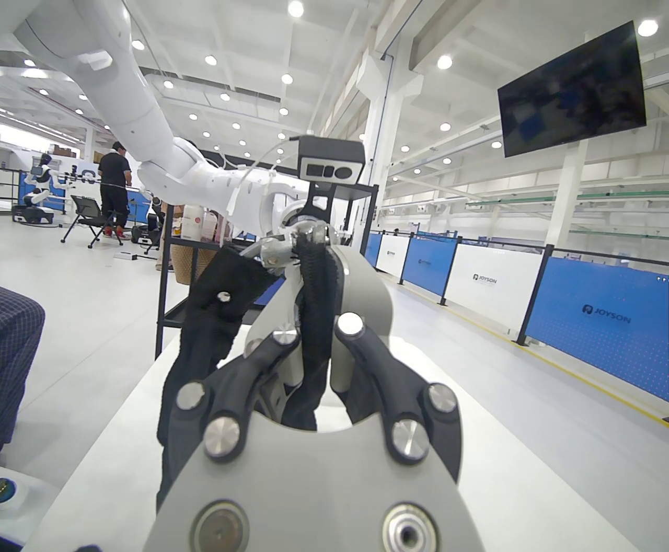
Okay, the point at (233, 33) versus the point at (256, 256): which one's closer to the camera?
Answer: the point at (256, 256)
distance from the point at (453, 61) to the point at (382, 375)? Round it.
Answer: 4.2 m
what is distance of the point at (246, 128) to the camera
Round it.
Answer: 5.8 m
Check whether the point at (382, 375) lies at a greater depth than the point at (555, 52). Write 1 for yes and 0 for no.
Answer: 0
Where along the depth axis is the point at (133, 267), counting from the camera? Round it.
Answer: 3.2 m
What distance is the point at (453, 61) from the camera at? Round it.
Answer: 2.9 m
